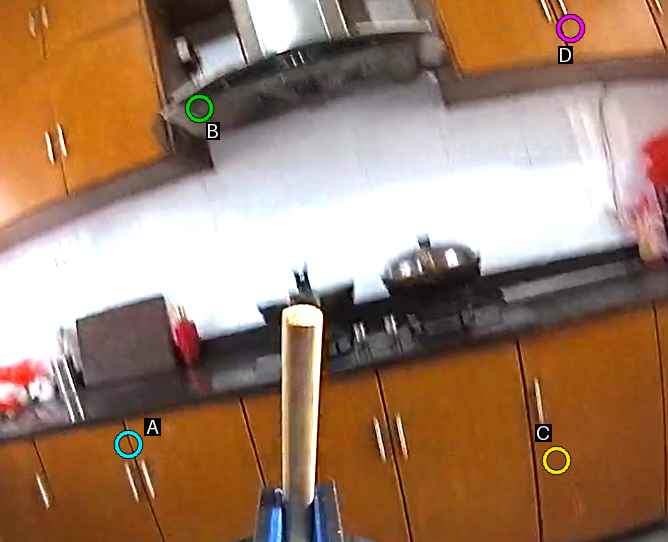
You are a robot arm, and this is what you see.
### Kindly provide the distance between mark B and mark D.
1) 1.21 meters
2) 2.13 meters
1

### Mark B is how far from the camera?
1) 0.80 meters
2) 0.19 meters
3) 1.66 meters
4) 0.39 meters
3

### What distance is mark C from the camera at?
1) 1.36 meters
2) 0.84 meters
1

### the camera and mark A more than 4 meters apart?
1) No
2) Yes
1

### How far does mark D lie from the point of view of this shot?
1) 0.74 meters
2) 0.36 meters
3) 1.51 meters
3

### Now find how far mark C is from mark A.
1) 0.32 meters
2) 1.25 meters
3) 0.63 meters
2

